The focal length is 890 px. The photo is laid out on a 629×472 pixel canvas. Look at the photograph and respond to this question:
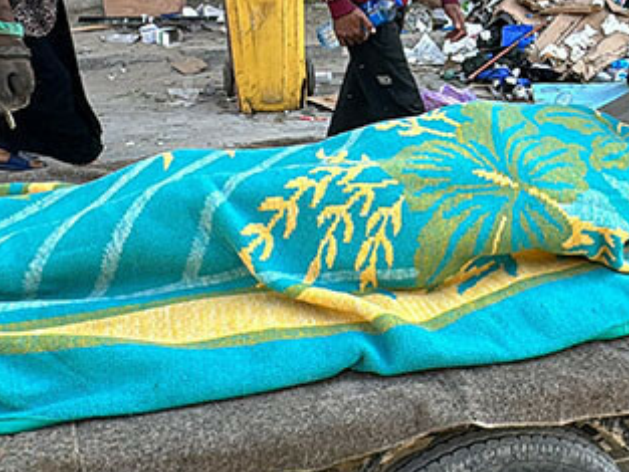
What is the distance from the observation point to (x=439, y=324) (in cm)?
207

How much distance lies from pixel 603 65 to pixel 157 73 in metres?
3.60

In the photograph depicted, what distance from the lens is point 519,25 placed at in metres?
7.10

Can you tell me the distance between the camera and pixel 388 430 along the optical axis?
186 centimetres

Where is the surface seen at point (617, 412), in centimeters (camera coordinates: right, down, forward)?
(68, 40, 192)

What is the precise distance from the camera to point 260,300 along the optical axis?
2.14 meters

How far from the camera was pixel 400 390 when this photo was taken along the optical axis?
1917 millimetres

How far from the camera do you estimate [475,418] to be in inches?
73.3

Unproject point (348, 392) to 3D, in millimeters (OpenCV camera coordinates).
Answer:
(78, 335, 1928)

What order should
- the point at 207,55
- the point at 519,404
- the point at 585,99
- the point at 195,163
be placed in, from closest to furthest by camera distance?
the point at 519,404 → the point at 195,163 → the point at 585,99 → the point at 207,55

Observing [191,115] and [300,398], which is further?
[191,115]

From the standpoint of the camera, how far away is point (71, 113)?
5.19m

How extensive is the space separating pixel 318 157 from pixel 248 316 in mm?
551

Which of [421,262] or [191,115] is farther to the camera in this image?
[191,115]

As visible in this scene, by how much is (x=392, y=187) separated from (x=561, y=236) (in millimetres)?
442

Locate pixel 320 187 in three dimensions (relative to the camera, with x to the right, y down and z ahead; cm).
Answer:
(2, -12, 223)

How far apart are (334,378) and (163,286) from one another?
19.8 inches

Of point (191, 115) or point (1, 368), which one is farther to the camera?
point (191, 115)

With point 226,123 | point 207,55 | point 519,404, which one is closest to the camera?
point 519,404

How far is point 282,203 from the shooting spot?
2209mm

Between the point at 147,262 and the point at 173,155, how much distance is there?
49 cm

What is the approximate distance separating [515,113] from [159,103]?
4517 millimetres

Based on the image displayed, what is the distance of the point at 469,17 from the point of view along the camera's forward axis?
26.3ft
